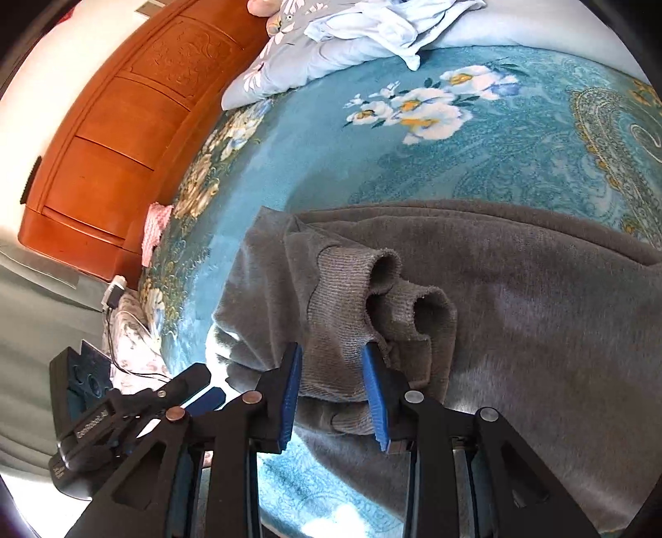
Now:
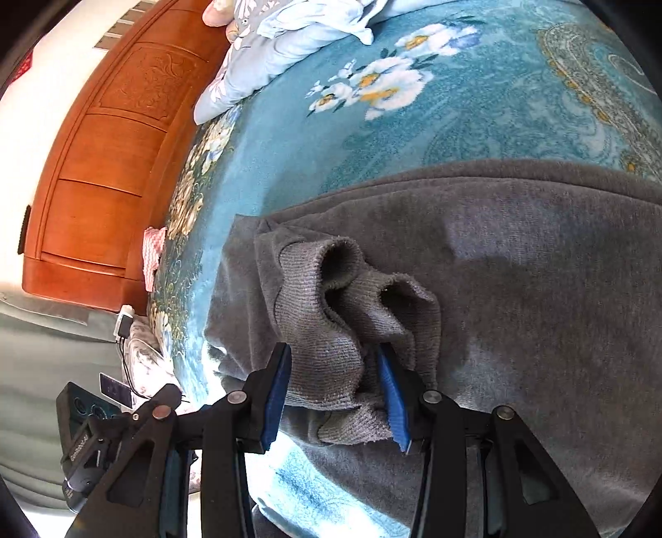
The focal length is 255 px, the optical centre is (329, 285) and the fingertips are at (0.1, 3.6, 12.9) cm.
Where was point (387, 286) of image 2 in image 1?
[421, 296]
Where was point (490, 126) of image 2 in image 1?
[516, 174]
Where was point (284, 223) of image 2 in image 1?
[311, 224]
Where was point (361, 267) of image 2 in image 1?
[398, 277]
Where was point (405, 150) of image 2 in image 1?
[438, 179]
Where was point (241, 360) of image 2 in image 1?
[258, 349]
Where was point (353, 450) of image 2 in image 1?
[358, 441]
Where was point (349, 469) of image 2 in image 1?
[351, 460]
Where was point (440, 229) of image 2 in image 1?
[465, 256]
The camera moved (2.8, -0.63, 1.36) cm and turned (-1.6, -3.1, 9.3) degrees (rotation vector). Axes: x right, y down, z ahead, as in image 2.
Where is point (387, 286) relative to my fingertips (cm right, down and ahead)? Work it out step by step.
Same point in image 1: (421, 296)
Lens distortion: too large to triangulate
Depth ~ 11.6 cm
Right of the camera = (x - centre x) * depth / focal length = (387 - 329) * 11.6 / 255 = 2.6 cm
Down from the camera = (y - centre y) * depth / focal length = (286 - 285) * 11.6 / 255 = 0.0 cm
From the fingertips = (right, down, depth) - fingertips = (2.6, 0.0, 11.6) - (0.1, 3.6, 12.9) = (2.5, -3.6, -1.3) cm
Is that point where the fingertips would close? no
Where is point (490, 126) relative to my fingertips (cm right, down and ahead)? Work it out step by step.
Same point in image 1: (516, 174)
Lens distortion: too large to triangulate
Depth ~ 11.9 cm
Right of the camera ~ 10.7 cm
Down from the camera ~ -10.6 cm
From the fingertips = (right, down, depth) - fingertips = (10.7, -10.6, 11.9) - (0.1, 3.6, 12.9) = (10.6, -14.2, -1.0) cm
Is that point where the fingertips would close? no
